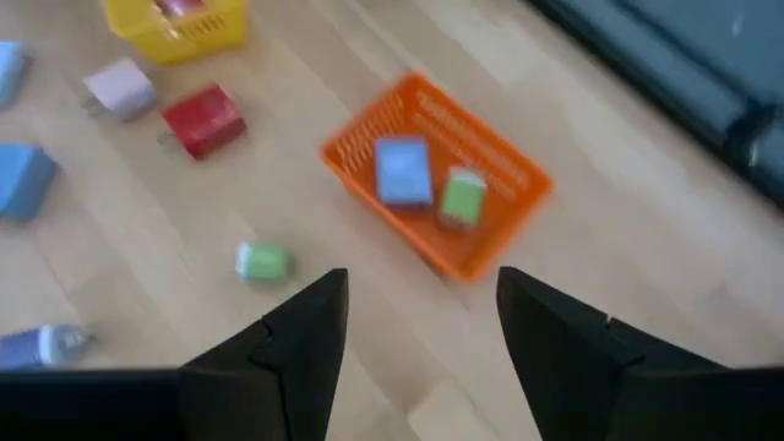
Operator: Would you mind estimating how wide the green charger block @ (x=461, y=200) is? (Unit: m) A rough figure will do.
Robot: Around 0.03 meters across.
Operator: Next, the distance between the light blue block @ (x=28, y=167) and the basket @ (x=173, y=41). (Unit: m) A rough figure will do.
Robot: They're about 0.16 meters apart.
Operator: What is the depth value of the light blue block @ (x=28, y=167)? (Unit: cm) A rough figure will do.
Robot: The camera is 32 centimeters from the light blue block @ (x=28, y=167).
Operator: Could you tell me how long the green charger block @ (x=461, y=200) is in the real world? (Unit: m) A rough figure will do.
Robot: Roughly 0.05 meters at its longest.
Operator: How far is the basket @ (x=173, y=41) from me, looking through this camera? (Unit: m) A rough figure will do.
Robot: Roughly 0.36 meters from the viewpoint.
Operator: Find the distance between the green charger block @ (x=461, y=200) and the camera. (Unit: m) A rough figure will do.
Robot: Close to 0.32 meters.
